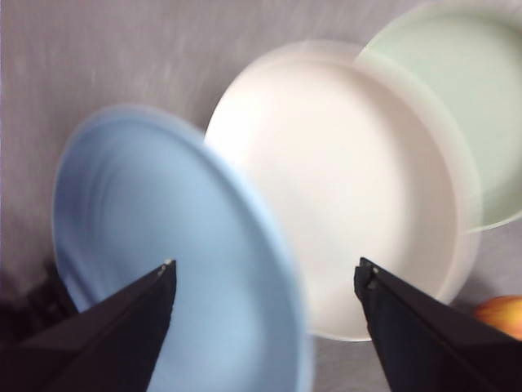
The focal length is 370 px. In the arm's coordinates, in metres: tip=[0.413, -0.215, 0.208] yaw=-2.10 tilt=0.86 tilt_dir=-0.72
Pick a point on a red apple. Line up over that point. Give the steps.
Red apple: pixel (501, 312)
Going straight down, the gripper lands at: (243, 302)
Gap right in the picture: about 0.233 m
Gap up in the picture: about 0.021 m, ignoring height (the point only appears below the landing spot because of the viewpoint)
Picture right, in the arm's axes = (cos(yaw), sin(yaw)) = (cos(-2.10), sin(-2.10)) = (-0.505, -0.863)
Picture up, in the arm's axes = (-sin(yaw), cos(yaw)) = (0.863, -0.505)
Move = gap right * picture right + gap up * picture up = 0.233 * (-0.505, -0.863) + 0.021 * (0.863, -0.505) = (-0.100, -0.212) m
New position = tip + move = (0.413, -0.215) + (-0.100, -0.212) = (0.313, -0.427) m
Length of the move = sqrt((-0.100)^2 + (-0.212)^2) = 0.234 m
Already lined up (within 0.02 m)? 0.234 >= 0.02, so no
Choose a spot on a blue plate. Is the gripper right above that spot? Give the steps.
Blue plate: pixel (143, 196)
Going straight down, the gripper lands at: (243, 302)
Gap right in the picture: about -0.054 m
Gap up in the picture: about 0.057 m
Picture right, in the arm's axes = (cos(yaw), sin(yaw)) = (cos(-2.10), sin(-2.10)) = (-0.505, -0.863)
Picture up, in the arm's axes = (-sin(yaw), cos(yaw)) = (0.863, -0.505)
Move = gap right * picture right + gap up * picture up = -0.054 * (-0.505, -0.863) + 0.057 * (0.863, -0.505) = (0.076, 0.018) m
New position = tip + move = (0.413, -0.215) + (0.076, 0.018) = (0.489, -0.197) m
Length of the move = sqrt(0.076^2 + 0.018^2) = 0.078 m
Lined up (within 0.02 m)? 0.078 >= 0.02, so no
